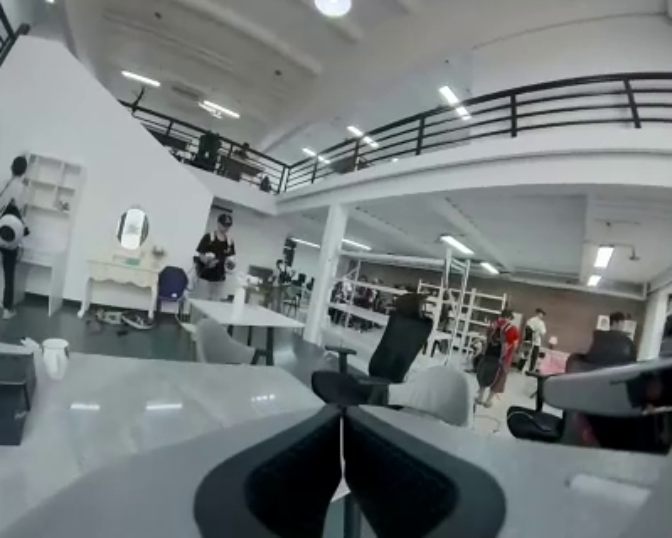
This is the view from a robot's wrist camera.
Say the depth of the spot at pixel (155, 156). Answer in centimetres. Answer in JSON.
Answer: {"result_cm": 313}
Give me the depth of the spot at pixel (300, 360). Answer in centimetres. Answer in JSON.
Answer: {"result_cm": 350}
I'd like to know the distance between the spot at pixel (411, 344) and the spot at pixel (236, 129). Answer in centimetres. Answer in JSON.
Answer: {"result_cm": 920}
